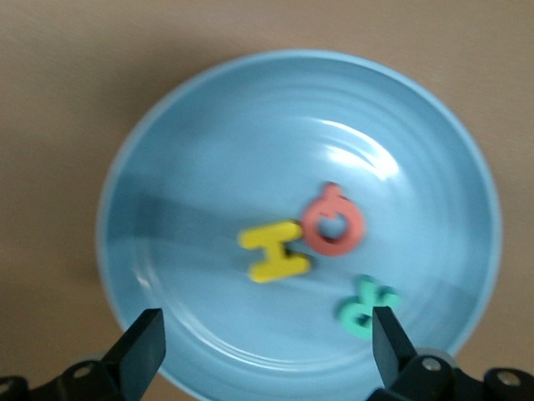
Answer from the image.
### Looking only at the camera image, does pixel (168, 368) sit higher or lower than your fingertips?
lower

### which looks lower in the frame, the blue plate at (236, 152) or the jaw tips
the jaw tips

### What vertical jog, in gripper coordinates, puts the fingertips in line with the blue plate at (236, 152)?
up: 2.9 inches

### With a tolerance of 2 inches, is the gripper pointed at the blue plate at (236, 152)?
no

